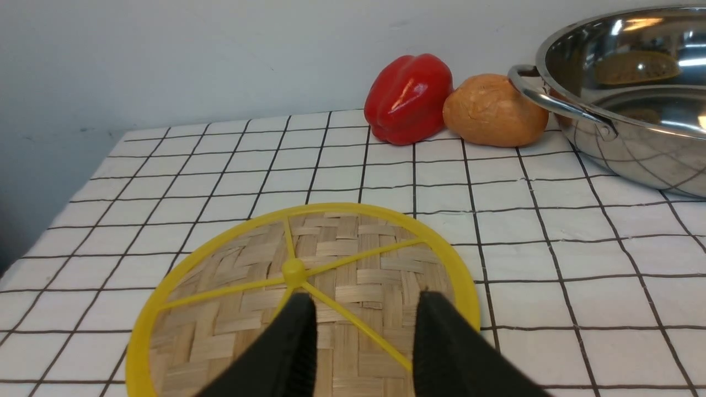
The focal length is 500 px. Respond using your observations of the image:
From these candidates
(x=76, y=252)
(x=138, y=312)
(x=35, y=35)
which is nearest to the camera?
(x=138, y=312)

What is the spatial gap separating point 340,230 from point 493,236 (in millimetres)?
109

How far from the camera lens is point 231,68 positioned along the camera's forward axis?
20.12 inches

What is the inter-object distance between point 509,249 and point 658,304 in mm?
91

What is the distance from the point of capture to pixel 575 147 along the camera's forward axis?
43.2 centimetres

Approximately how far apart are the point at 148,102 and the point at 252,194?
197 millimetres

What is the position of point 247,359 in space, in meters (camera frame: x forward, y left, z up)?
(0.084, 0.018, -0.026)

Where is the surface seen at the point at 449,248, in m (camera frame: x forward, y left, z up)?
(0.330, -0.063, -0.029)

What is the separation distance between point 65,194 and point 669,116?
65.7 cm

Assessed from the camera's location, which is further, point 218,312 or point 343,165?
point 343,165

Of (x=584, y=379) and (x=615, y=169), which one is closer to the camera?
(x=584, y=379)

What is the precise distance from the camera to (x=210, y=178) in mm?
456

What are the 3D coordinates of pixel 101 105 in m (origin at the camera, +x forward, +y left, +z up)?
(0.537, 0.272, 0.106)

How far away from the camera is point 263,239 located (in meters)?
0.355

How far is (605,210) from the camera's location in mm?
363

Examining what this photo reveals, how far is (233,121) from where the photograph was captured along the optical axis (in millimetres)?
544

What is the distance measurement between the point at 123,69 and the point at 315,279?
0.345 metres

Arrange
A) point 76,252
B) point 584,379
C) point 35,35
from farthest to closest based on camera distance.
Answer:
point 35,35 > point 76,252 > point 584,379

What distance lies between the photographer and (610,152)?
37.2 centimetres

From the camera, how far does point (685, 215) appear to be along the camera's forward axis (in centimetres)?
35.0

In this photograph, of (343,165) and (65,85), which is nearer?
(343,165)

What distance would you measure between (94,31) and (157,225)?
0.223 meters

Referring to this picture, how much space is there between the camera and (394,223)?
0.357 metres
